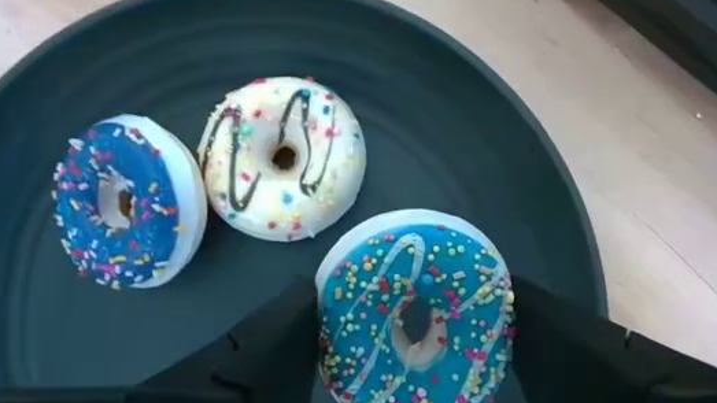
In the hand cam, gripper up or down to aim squarely at the blue mini donut near column 414, row 387? Tell me briefly.
Answer: Down from the camera's view.
